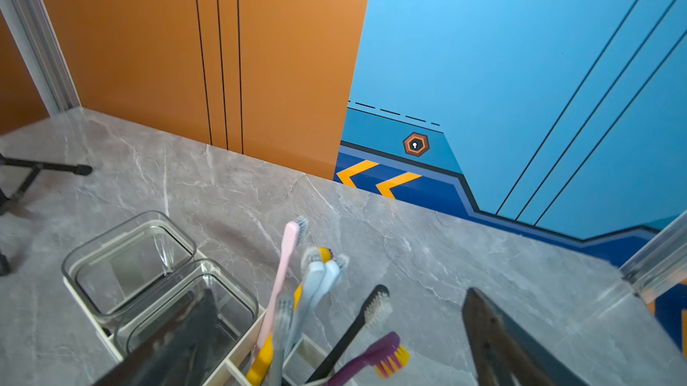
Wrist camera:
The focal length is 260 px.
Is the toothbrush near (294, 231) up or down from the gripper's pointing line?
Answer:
down
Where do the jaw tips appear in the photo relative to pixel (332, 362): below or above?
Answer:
above
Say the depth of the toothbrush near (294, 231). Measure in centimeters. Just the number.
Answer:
17.0
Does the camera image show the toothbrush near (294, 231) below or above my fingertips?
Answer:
above
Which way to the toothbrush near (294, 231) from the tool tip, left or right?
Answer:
left
